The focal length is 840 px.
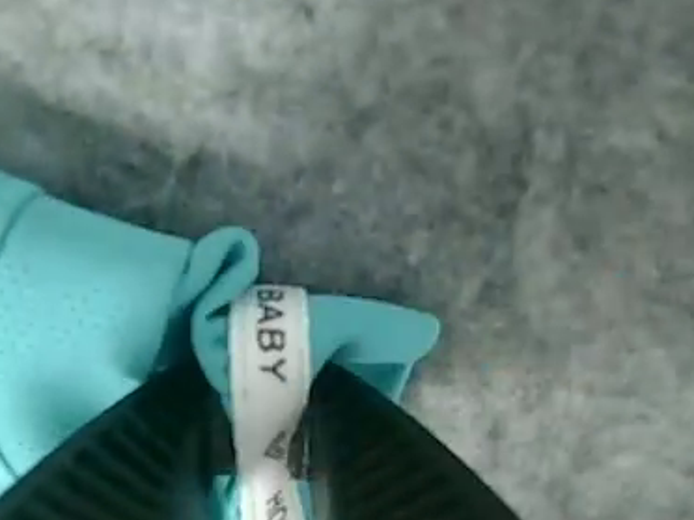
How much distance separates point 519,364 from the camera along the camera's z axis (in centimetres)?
12.3

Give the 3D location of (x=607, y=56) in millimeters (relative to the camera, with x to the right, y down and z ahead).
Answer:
(31, -24, 99)

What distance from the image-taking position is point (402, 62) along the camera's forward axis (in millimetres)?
100

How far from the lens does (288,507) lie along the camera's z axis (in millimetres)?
119

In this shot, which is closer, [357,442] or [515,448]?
[357,442]

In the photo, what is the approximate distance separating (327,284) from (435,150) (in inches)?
0.93

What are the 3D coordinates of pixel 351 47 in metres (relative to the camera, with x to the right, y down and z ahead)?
(0.001, -0.025, 0.099)

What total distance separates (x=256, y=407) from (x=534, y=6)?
62 mm

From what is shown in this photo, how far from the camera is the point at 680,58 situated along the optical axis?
99 mm

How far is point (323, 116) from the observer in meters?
0.10

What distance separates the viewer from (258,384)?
0.11 metres

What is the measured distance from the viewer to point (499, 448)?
131mm

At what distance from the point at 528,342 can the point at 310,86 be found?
48 mm

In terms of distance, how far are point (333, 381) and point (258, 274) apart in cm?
1.9

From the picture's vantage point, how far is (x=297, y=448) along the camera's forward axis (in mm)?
117

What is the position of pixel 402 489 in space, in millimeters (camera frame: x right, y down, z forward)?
(6, 27, 100)

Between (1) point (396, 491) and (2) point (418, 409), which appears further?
(2) point (418, 409)

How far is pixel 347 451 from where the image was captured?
10.7 centimetres

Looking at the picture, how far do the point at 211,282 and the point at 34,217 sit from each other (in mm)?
23

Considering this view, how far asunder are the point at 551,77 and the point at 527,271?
27 millimetres

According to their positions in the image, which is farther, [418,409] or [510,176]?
[418,409]
